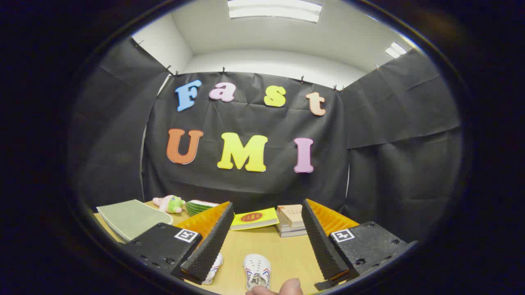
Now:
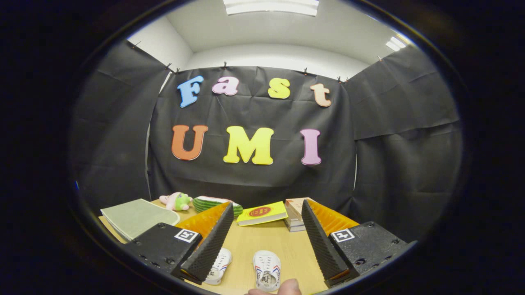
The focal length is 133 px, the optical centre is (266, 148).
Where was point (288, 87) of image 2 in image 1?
[283, 95]
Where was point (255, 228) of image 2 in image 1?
[246, 233]
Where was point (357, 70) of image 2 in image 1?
[353, 78]
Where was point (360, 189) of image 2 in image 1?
[352, 197]
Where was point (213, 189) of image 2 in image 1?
[205, 194]
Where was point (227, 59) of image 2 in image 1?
[226, 64]
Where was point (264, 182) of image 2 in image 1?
[256, 188]
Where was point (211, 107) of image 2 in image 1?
[208, 112]
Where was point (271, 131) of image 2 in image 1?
[265, 138]
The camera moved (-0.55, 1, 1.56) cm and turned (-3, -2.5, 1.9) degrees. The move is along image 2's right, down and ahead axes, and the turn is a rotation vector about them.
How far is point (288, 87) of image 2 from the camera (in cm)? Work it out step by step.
Same point in image 1: (283, 95)
Lens distortion: too large to triangulate
Estimated depth ≈ 94.5 cm
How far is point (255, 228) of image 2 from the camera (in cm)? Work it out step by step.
Same point in image 1: (246, 233)
Lens distortion: too large to triangulate
Estimated depth ≈ 53.8 cm
